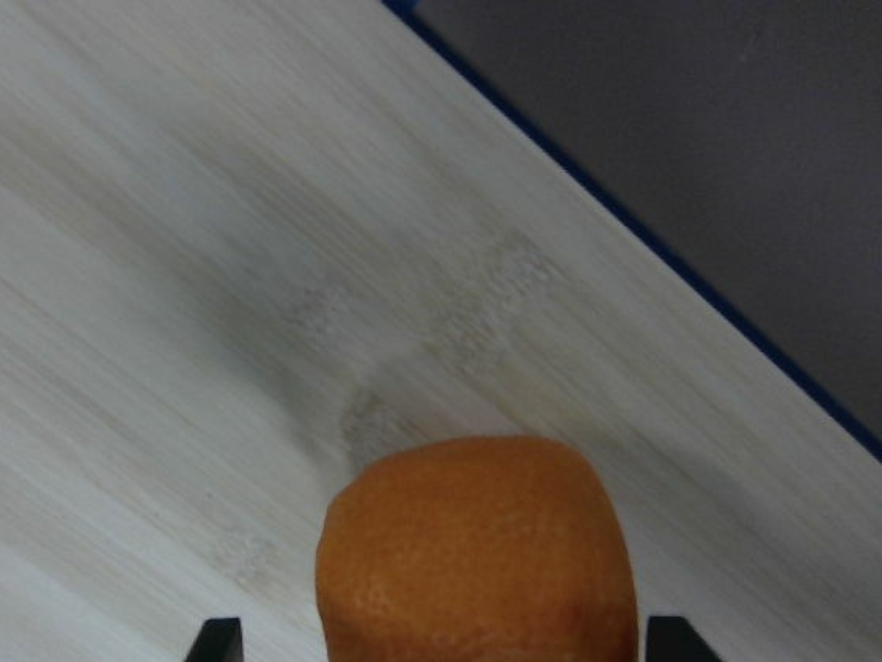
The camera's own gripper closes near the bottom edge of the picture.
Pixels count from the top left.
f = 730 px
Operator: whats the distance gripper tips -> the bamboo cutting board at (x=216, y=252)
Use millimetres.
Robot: 105 mm
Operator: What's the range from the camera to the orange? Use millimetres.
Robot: 138 mm
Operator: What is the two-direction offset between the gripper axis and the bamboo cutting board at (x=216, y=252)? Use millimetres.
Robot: 53 mm left / 87 mm up
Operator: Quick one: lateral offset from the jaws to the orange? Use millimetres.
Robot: 5 mm right
